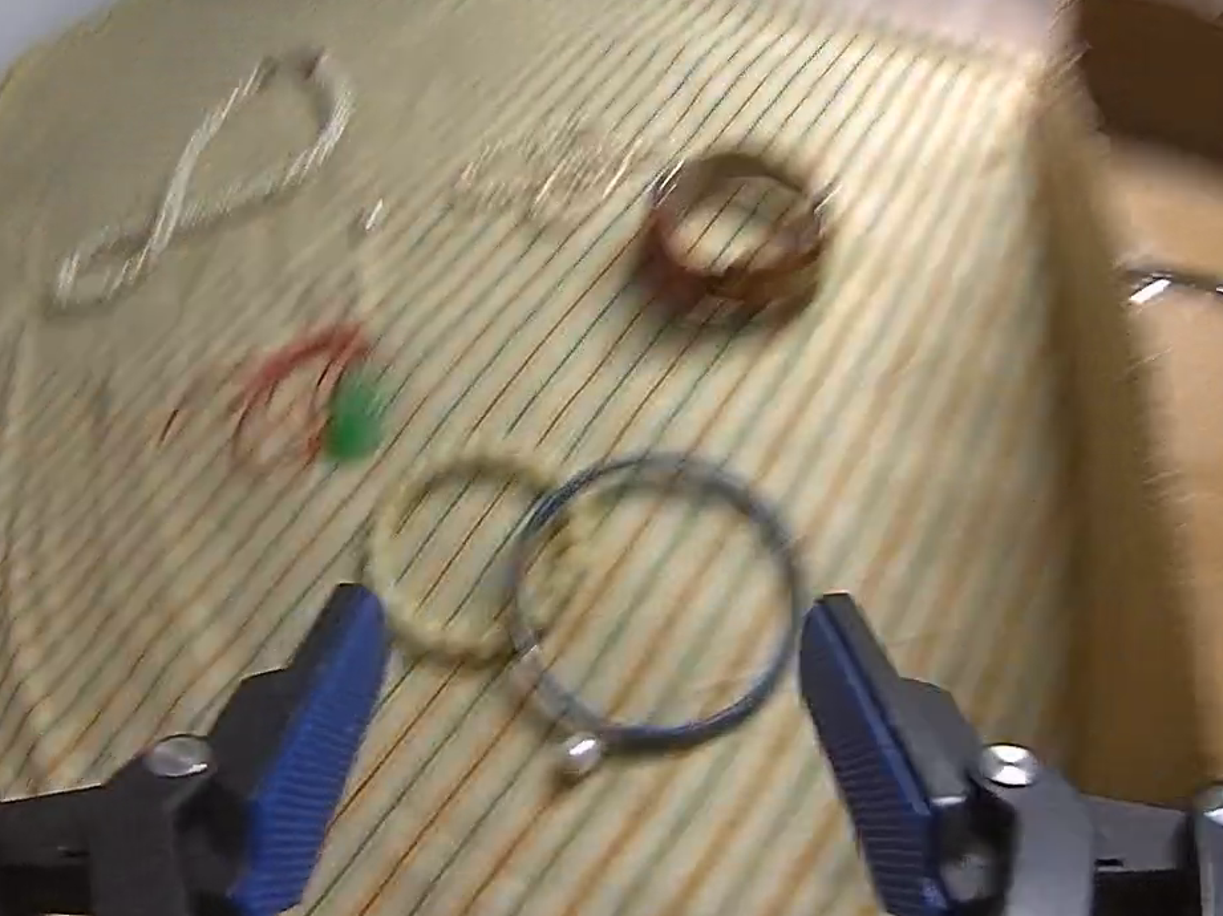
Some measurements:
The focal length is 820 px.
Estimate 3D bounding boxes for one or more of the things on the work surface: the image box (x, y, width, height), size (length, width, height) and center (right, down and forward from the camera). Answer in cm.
brown bangle: [639, 149, 190, 170]; [6.0, 5.4, 1.8]; [3.8, -6.8, 23.7] cm

